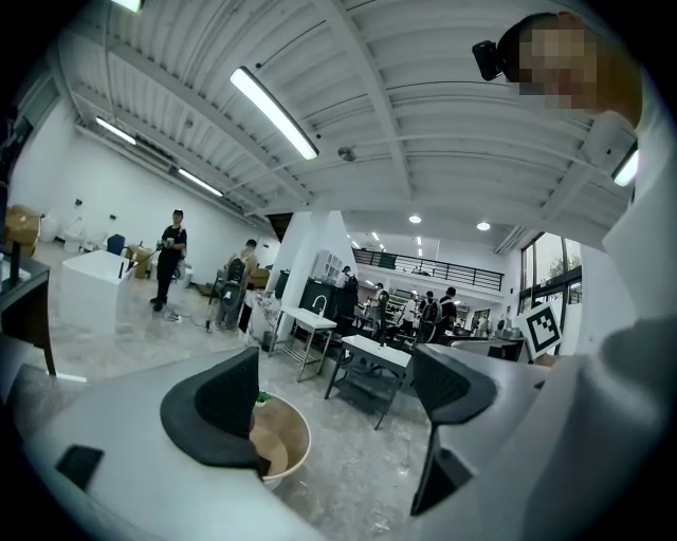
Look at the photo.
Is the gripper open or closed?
It is open.
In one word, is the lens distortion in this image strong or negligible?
Strong
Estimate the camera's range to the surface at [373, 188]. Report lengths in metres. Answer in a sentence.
Measured from the camera, the surface at [373, 188] is 2.38 metres away.
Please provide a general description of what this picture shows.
A wide-angle view from a gripper shows a spacious indoor workspace with tables, several people in the background and a round container near the gripper's jaws.
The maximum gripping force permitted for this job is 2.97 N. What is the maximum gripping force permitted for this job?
The maximum permitted gripping force is 2.97 N.
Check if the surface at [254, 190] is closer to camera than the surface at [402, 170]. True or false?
false
